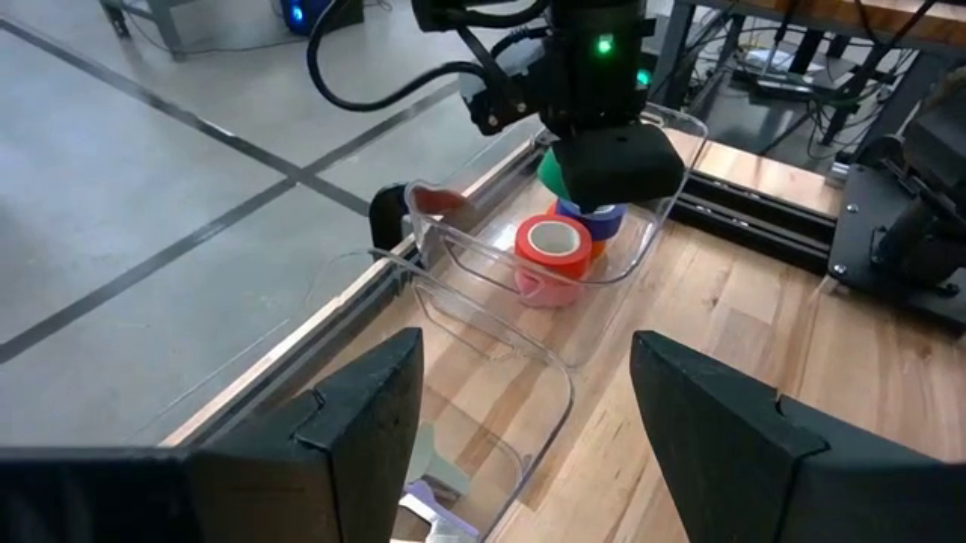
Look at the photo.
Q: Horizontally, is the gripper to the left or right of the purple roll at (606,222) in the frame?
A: Left.
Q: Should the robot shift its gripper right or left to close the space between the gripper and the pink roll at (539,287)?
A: Right.
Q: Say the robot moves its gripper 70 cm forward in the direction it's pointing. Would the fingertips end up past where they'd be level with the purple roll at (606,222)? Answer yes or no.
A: Yes.
